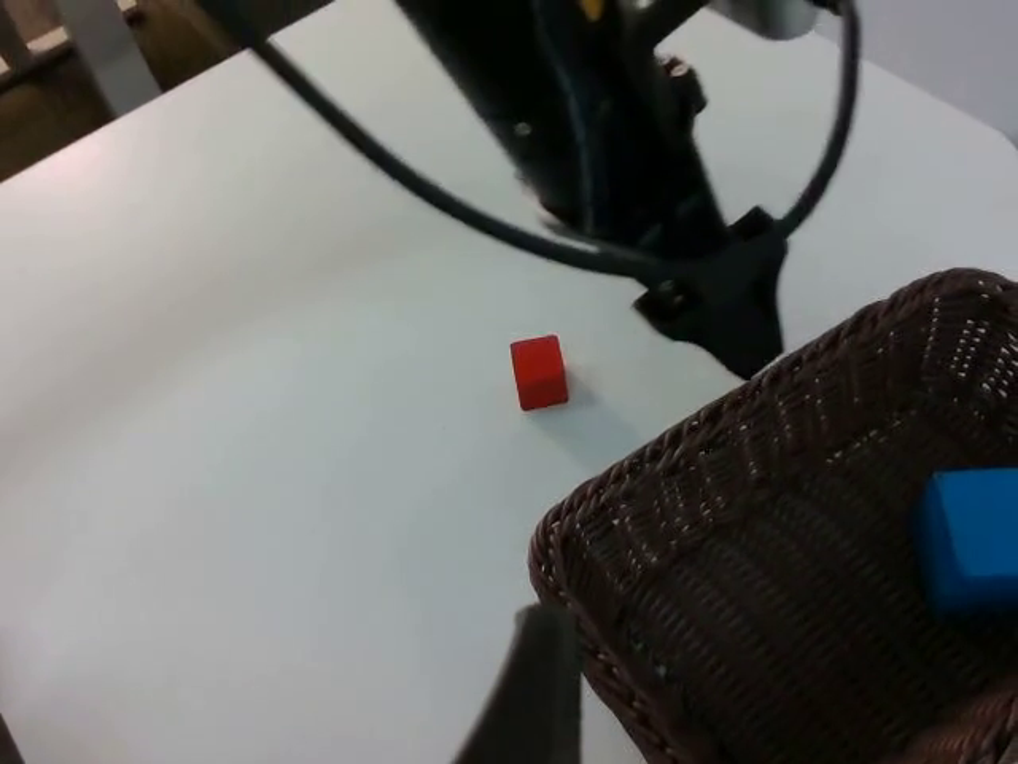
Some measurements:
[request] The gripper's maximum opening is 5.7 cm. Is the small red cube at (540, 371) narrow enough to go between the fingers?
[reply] Yes.
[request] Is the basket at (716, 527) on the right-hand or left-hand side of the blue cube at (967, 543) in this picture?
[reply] Left.
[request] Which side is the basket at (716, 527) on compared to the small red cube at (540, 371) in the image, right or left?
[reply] Right.
